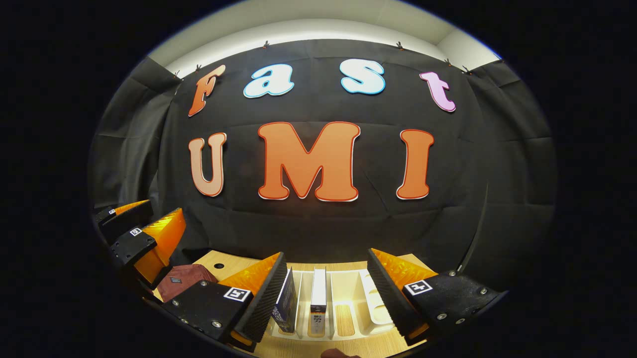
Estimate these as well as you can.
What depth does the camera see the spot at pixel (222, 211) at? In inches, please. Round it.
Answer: 24 inches
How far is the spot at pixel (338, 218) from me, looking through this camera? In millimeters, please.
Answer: 579 millimeters
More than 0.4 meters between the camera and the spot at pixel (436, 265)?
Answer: yep
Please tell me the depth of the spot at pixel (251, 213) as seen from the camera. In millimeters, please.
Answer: 593 millimeters
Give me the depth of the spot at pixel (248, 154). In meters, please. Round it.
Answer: 0.54 meters
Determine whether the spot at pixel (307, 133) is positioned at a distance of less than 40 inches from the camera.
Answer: yep
